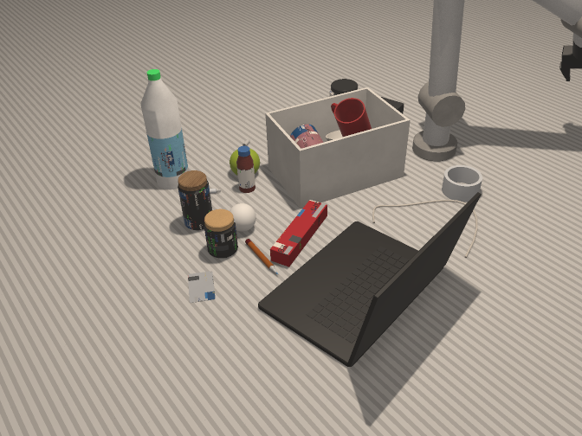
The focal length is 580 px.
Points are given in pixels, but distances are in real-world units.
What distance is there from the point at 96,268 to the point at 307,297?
481 millimetres

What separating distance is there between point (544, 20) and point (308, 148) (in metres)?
1.525

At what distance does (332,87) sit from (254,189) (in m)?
0.414

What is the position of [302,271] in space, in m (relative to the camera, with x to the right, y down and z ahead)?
(0.025, 0.115, 1.260)

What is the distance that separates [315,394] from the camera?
103.5 cm

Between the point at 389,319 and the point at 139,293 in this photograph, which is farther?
the point at 139,293

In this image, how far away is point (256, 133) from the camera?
173.3 cm

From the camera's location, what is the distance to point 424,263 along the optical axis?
106.3 cm

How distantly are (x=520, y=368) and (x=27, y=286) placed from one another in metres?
1.017

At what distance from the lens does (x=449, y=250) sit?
1.204m

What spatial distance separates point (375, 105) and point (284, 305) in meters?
0.647

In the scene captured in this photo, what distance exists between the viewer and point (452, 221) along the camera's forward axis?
105.6 centimetres

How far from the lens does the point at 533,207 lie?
1.430m

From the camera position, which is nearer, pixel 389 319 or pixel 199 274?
pixel 389 319

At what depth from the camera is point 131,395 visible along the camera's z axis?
1041 mm

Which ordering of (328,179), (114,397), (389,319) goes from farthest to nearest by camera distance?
(328,179) → (389,319) → (114,397)

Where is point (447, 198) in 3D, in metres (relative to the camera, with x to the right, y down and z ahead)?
(0.390, -0.049, 1.465)

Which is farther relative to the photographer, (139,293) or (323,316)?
(139,293)

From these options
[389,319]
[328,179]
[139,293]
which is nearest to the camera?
[389,319]

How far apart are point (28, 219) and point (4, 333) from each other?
0.374m

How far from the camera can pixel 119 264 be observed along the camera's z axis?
1.308 meters

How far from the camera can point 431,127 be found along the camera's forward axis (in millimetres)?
1561

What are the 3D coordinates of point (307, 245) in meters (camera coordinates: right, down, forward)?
(0.039, 0.063, 1.343)
